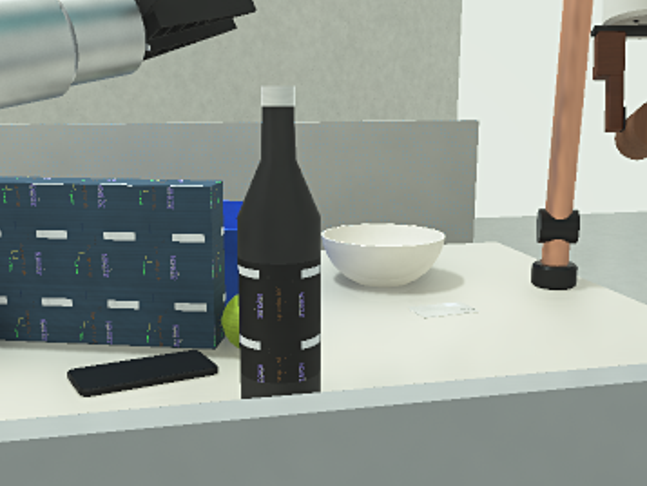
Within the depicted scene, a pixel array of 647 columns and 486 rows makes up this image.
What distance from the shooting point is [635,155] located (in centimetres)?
76.2

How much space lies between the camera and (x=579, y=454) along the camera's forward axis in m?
0.35

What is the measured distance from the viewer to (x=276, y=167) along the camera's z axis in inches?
28.45

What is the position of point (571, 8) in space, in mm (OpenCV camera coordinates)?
(338, -319, 1143)

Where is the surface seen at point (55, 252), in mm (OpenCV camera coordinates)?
(-312, 12, 959)

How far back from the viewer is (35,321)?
0.98m

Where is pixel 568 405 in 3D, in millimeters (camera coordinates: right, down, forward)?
(104, 69, 346)

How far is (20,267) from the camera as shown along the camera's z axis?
3.176 feet

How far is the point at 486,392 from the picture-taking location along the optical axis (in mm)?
339

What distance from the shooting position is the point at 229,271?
106.5cm

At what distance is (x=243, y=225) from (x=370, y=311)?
43.4 cm

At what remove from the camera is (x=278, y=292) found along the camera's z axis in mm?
724

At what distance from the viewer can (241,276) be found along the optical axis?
0.74 m
